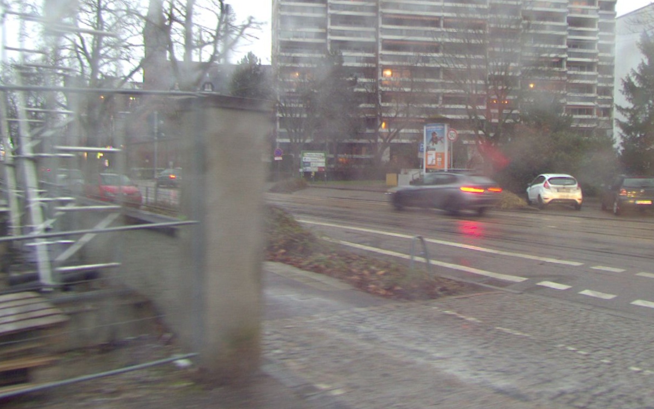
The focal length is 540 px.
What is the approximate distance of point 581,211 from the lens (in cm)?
2027

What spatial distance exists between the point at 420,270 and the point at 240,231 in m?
4.67

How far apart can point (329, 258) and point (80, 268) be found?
4385mm

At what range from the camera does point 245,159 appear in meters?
68.3

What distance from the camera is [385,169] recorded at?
175 feet

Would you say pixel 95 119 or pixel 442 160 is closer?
pixel 95 119

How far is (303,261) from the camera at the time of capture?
8.96 meters

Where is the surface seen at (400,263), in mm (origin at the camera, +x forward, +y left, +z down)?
(8738, -1187, 912)

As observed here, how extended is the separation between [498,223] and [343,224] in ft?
14.4

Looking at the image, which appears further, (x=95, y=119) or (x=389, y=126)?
(x=389, y=126)

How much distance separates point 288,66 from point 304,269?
56332 millimetres

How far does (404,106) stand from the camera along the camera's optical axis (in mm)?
53533

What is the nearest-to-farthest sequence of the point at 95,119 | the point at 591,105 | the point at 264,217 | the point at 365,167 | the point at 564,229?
the point at 264,217, the point at 564,229, the point at 95,119, the point at 365,167, the point at 591,105

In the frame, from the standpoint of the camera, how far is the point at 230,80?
65251mm

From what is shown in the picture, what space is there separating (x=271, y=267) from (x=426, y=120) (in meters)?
20.8

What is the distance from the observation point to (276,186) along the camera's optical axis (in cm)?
3843

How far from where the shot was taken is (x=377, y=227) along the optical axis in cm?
1425

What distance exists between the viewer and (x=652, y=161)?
24.7m

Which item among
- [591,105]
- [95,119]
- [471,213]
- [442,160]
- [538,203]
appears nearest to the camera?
[471,213]

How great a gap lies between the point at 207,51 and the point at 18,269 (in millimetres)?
9604

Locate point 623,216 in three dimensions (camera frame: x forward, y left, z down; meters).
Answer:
(18.71, -10.36, 0.42)

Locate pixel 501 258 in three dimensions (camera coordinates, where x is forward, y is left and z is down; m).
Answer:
(10.03, -3.25, 0.96)

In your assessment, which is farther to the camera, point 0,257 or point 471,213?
point 471,213
